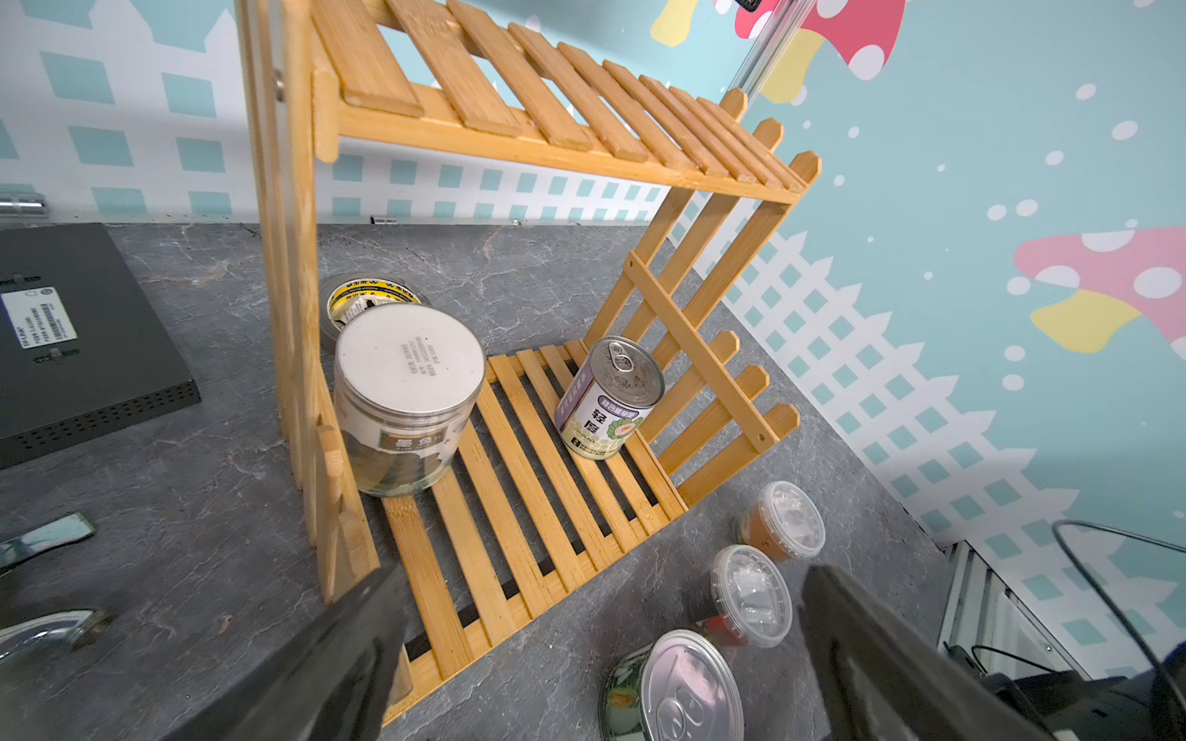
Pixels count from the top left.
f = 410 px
What would you say the width of the pull-tab tin at (609, 396) is? -> 69 mm
Please tell me whether the pull-tab tin at (609, 396) or the white-lidded can at (409, 372) is farther from the camera. -> The pull-tab tin
In the real world, how long is the pull-tab tin at (609, 396)? -> 110 mm
